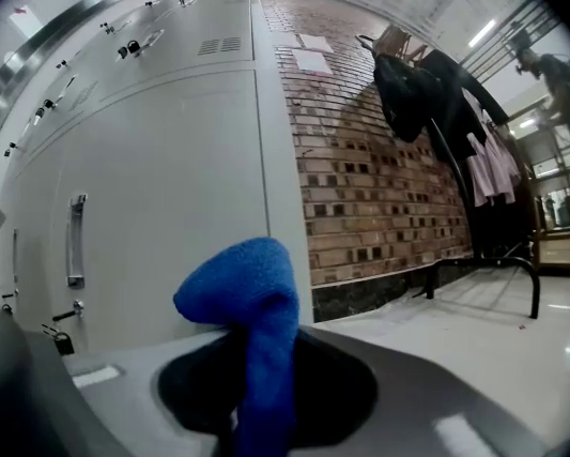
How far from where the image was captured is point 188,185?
4.99 inches

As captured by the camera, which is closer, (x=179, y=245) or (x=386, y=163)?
(x=179, y=245)

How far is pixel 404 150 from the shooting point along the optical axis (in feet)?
2.476

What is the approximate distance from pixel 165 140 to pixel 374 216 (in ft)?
2.357

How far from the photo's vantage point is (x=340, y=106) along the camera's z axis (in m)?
0.738

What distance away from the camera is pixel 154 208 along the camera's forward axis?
0.389 feet

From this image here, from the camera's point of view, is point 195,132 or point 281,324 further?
point 195,132

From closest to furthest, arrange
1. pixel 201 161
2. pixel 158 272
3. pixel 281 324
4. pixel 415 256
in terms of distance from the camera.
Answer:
pixel 281 324 < pixel 158 272 < pixel 201 161 < pixel 415 256

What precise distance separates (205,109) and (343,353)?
230mm

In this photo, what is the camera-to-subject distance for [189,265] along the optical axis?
116mm

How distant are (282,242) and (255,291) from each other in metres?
0.056

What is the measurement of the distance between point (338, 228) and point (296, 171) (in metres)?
0.511

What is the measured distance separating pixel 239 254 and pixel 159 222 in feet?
0.285

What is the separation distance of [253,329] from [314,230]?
0.538m

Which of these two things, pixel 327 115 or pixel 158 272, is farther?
pixel 327 115

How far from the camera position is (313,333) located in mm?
81

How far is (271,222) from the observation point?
13.2 cm

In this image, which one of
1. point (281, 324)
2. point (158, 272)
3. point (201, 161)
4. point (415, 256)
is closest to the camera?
point (281, 324)

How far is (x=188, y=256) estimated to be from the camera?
117 mm

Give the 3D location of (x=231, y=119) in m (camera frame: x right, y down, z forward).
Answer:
(-0.052, -0.112, 0.144)

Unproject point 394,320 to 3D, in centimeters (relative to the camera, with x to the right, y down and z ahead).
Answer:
(35.2, 28.0, 41.6)

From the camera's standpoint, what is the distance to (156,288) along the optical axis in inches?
4.23

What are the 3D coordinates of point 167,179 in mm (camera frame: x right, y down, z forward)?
(-106, -48, 125)
